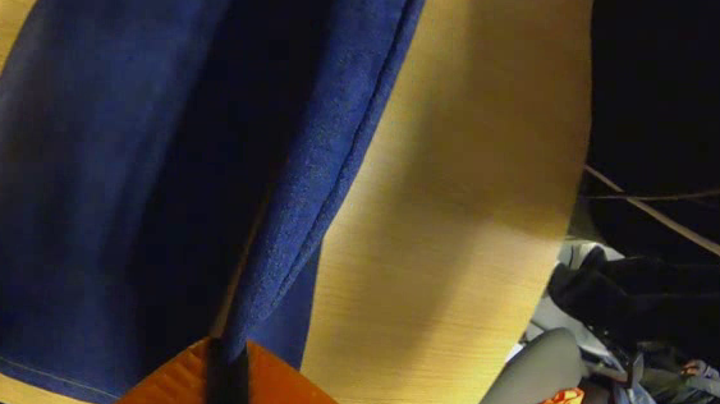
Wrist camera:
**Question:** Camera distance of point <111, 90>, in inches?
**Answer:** Roughly 6.9 in.

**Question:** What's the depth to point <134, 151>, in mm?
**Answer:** Close to 186 mm.

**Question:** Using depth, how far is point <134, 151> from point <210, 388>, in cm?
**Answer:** Estimated: 14.4 cm.

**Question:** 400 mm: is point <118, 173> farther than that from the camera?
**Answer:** no

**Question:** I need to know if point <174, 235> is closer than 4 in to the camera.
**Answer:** no

